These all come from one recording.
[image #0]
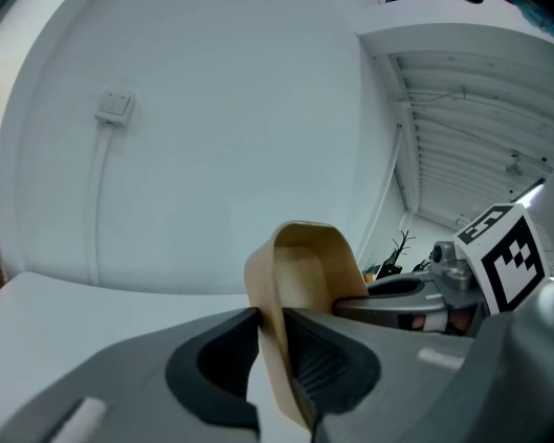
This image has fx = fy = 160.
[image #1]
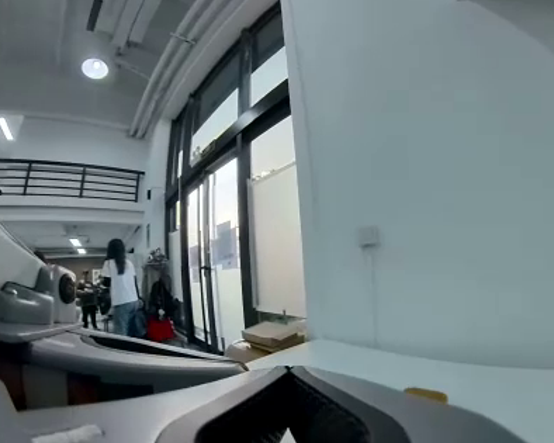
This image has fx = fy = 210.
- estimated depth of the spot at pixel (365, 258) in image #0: 2.383 meters
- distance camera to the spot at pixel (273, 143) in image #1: 1.965 meters
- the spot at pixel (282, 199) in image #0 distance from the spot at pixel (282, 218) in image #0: 0.087 meters
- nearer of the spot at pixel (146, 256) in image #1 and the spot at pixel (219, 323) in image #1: The spot at pixel (219, 323) in image #1
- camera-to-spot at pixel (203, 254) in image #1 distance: 2.626 meters
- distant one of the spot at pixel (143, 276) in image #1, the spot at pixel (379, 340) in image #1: The spot at pixel (143, 276) in image #1
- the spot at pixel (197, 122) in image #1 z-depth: 3.458 meters
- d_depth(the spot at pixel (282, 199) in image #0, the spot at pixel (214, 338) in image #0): 0.612 meters
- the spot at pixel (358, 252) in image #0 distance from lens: 1.548 meters
